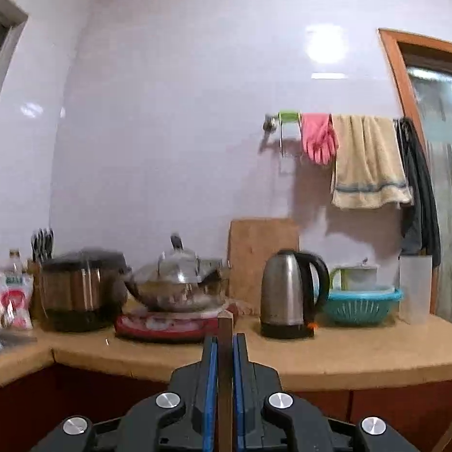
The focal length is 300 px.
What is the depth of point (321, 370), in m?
0.530
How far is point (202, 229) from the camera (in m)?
1.166
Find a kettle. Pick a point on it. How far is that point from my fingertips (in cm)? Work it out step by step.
Where the fingertips would meet: pixel (224, 346), depth ≈ 13.1 cm
Kettle: pixel (288, 307), depth ≈ 74.9 cm
Forward = object depth - fingertip depth = 74.9 - 13.1 = 61.8 cm
Right of the fingertips ≈ 16.2 cm
Down from the fingertips ≈ 6.3 cm
Straight-line distance = sqrt(forward^2 + right^2 + down^2) = sqrt(61.8^2 + 16.2^2 + 6.3^2) = 64.2 cm
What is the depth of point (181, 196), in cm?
118.1
